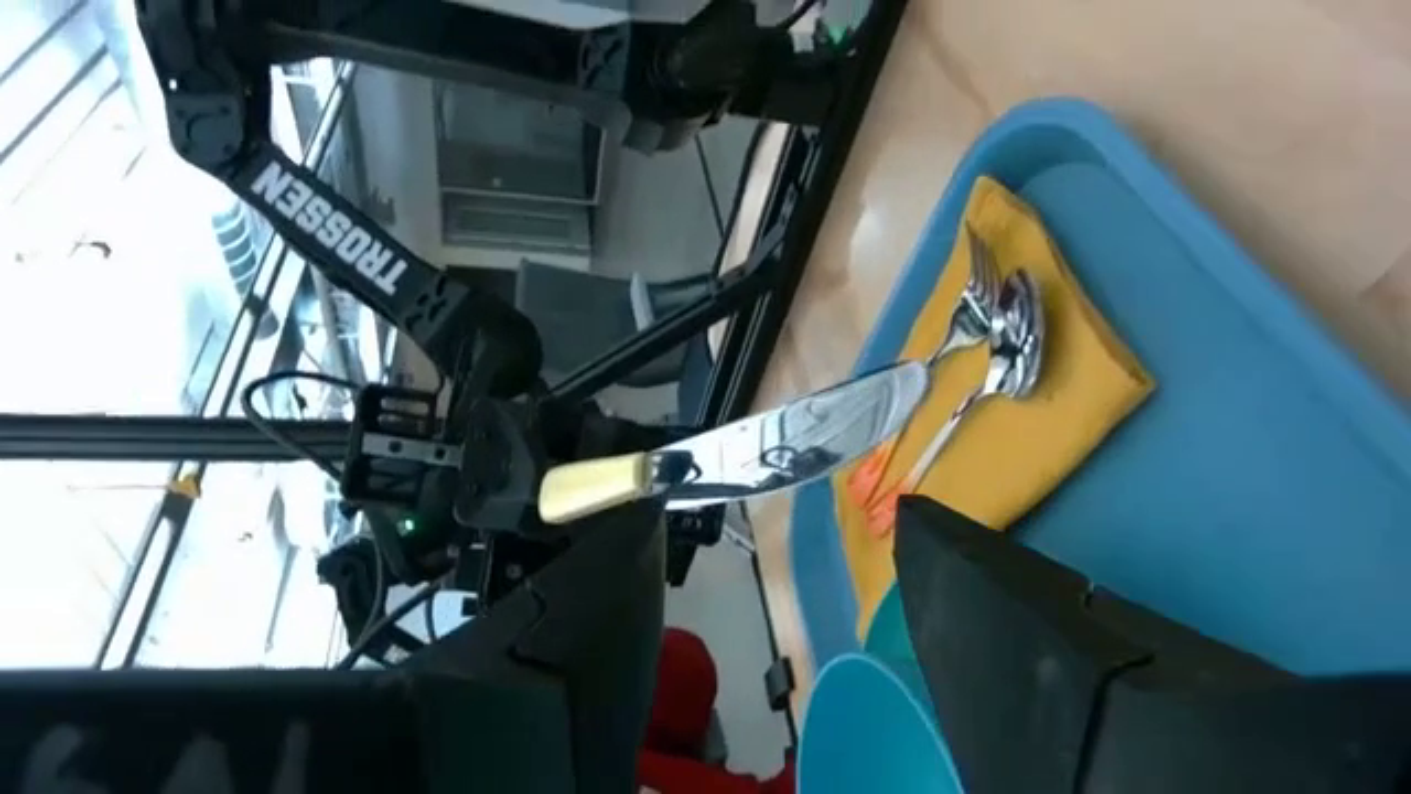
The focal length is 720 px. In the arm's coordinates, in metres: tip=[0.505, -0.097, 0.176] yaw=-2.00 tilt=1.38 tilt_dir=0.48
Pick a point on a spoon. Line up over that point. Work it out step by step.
Spoon: pixel (1019, 345)
Spot straight below the gripper: right of the image
Offset right in the image ≈ -0.120 m
Offset up in the image ≈ 0.088 m
Image right, in the arm's axes = (cos(yaw), sin(yaw)) = (cos(-2.00), sin(-2.00)) = (-0.416, -0.909)
Image up, in the arm's axes = (-sin(yaw), cos(yaw)) = (0.909, -0.416)
Move = offset right × image right + offset up × image up = -0.120 × (-0.416, -0.909) + 0.088 × (0.909, -0.416) = (0.130, 0.072) m
Target = tip + move = (0.505, -0.097) + (0.130, 0.072) = (0.635, -0.025) m
Length of the move = √(0.130² + 0.072²) = 0.149 m
Lined up to begin with (within 0.02 m)? 0.149 ≥ 0.02, so no
